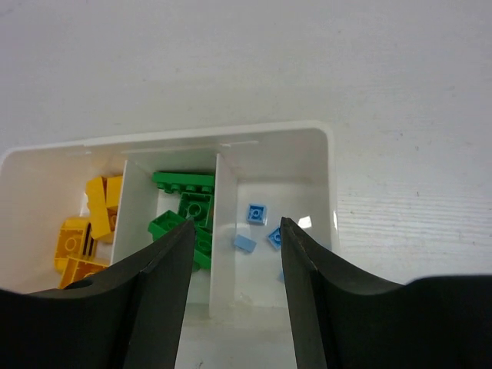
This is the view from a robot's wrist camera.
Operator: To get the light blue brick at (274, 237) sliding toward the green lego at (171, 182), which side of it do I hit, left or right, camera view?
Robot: right
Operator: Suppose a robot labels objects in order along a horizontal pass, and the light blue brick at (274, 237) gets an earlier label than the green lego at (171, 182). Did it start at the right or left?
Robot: right
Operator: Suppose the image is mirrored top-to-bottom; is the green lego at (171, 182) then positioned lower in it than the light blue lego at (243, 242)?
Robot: yes
